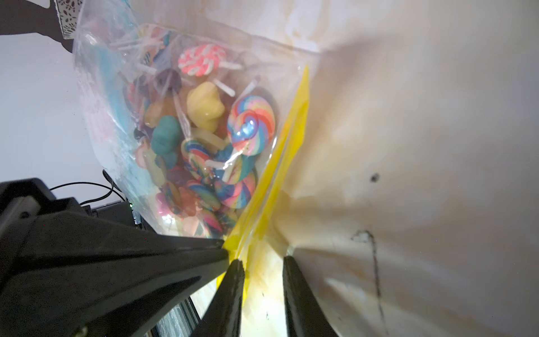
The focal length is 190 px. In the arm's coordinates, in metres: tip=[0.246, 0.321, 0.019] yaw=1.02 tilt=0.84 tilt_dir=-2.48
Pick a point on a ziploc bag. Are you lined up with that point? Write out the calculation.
Ziploc bag: pixel (203, 156)
Spot straight below the gripper: (278, 261)
Offset right in the picture ~ -0.037 m
Offset up in the picture ~ 0.051 m
Picture right, in the arm's axes = (cos(yaw), sin(yaw)) = (cos(1.02), sin(1.02)) = (0.523, 0.852)
Picture up, in the arm's axes = (-sin(yaw), cos(yaw)) = (-0.852, 0.523)
Move = offset right * picture right + offset up * picture up = -0.037 * (0.523, 0.852) + 0.051 * (-0.852, 0.523) = (-0.063, -0.005) m
Goal = tip + move = (0.246, 0.321) + (-0.063, -0.005) = (0.183, 0.316) m
Distance to move = sqrt((-0.063)**2 + (-0.005)**2) = 0.063 m
Lined up (within 0.02 m)? 0.063 >= 0.02, so no
